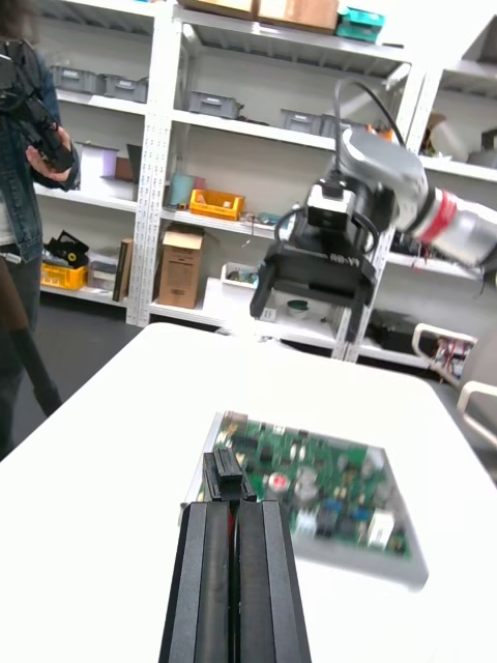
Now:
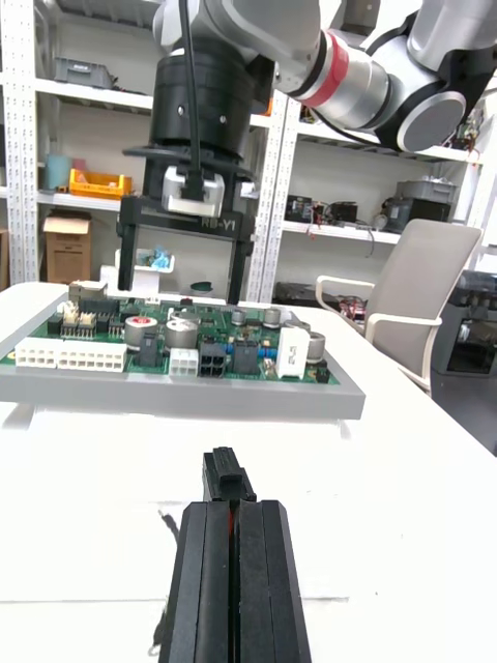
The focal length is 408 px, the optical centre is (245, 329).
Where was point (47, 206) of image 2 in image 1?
[168, 221]
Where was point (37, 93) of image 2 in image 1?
[173, 122]
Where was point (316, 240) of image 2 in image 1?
[421, 274]
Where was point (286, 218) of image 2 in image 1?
[391, 249]
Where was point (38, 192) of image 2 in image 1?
[162, 208]
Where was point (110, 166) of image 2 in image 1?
[225, 184]
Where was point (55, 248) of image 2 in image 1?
[170, 258]
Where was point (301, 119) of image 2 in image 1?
[420, 151]
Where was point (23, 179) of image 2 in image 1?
[151, 197]
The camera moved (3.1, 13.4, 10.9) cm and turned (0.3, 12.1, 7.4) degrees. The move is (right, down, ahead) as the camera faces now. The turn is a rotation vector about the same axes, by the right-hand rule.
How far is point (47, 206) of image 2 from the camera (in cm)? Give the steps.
Same point in image 1: (168, 221)
Lens distortion: small
With the camera's turn undone = (168, 221) rotated by (-0.3, -12.1, -7.4) degrees = (59, 233)
Parallax in y = 233 - 206 = 27 px
Pixels from centre = 233 - 329 = -96 px
Depth = (focal length · move down - pixels from centre · move ahead) / parallax = (408 · 13.4 - (-96) · 10.9) / 27 = (5467.2 - (-1046.4)) / 27 = 6513.6 / 27 = 241.2 cm
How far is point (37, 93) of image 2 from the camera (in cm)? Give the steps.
Same point in image 1: (173, 122)
Lens distortion: small
With the camera's turn undone = (173, 122) rotated by (-0.3, -12.1, -7.4) degrees = (51, 128)
Parallax in y = 128 - 93 = 35 px
Pixels from centre = 128 - 329 = -201 px
Depth = (focal length · move down - pixels from centre · move ahead) / parallax = (408 · 13.4 - (-201) · 10.9) / 35 = (5467.2 - (-2190.9)) / 35 = 7658.1 / 35 = 218.8 cm
